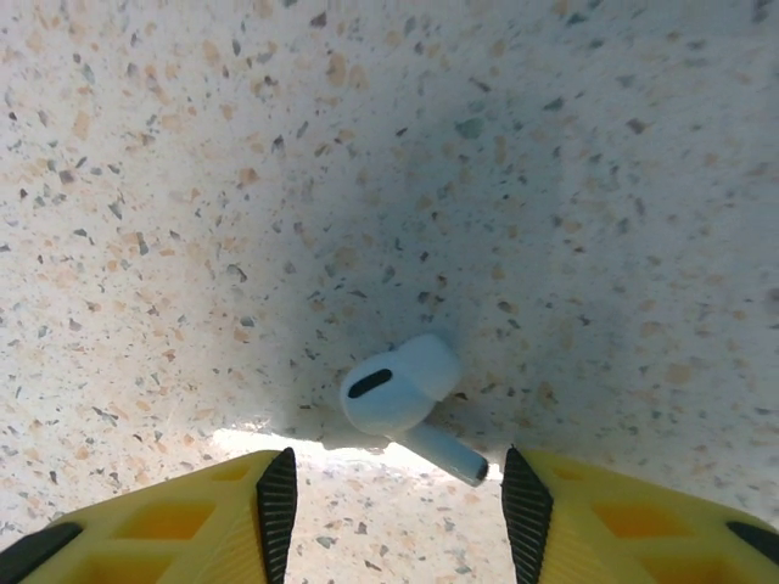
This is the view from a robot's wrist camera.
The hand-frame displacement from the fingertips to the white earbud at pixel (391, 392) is 0.1 inches left, 0.7 inches up and 0.2 inches forward.
